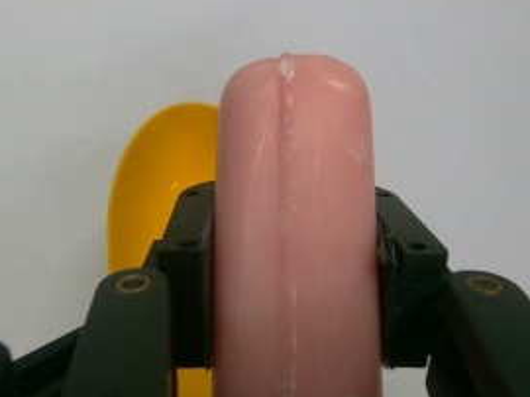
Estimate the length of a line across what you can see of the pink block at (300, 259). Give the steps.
True span ≈ 3.3 cm
Edge pixels: (214, 259), (375, 259)
Apparent span = 375 - 214 = 161 px
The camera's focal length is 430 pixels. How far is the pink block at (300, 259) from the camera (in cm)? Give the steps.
Depth = focal length · true span / apparent span = 430 · 3.3 / 161 = 8.8 cm
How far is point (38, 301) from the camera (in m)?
0.18
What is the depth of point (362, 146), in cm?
8.9
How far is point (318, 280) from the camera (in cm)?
8.1
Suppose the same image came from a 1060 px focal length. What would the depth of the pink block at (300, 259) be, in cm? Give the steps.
Depth = focal length · true span / apparent span = 1060 · 3.3 / 161 = 21.7 cm
